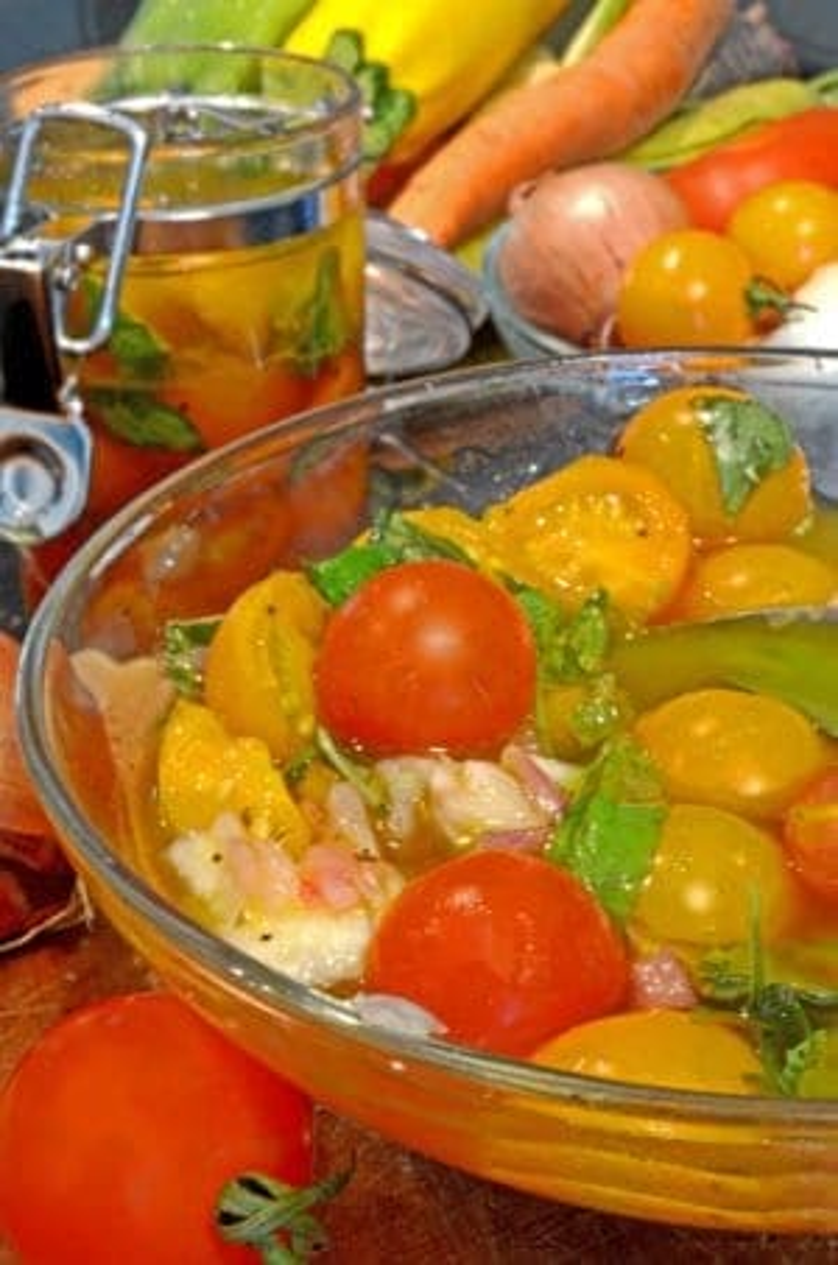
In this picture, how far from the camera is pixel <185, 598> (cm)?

Roughly 56.4 cm.

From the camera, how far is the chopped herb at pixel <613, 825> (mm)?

Maybe 507 mm.

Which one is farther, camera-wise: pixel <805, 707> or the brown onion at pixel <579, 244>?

The brown onion at pixel <579, 244> is further.

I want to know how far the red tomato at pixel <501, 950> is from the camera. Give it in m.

0.478 m.

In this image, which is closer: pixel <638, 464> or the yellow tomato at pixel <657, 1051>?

The yellow tomato at pixel <657, 1051> is closer.

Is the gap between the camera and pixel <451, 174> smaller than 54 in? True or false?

true

